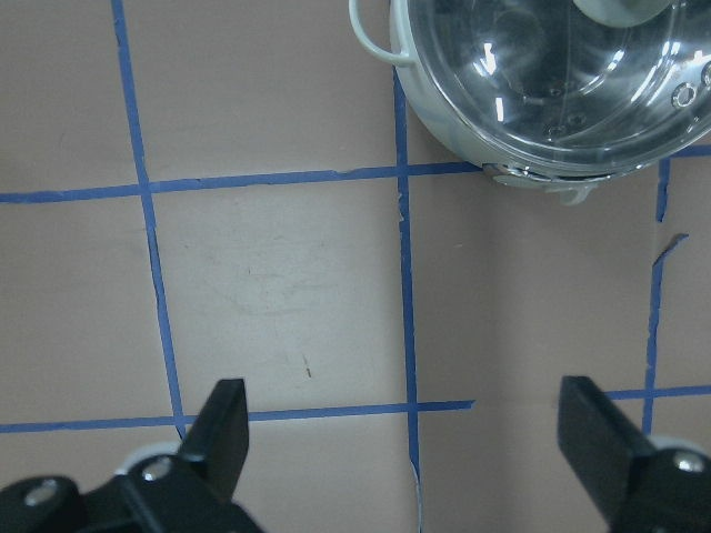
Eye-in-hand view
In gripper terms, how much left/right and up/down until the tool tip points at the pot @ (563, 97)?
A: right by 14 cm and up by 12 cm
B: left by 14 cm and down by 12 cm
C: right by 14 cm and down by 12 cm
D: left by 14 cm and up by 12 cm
A
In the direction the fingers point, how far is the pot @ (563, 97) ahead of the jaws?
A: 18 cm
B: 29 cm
B
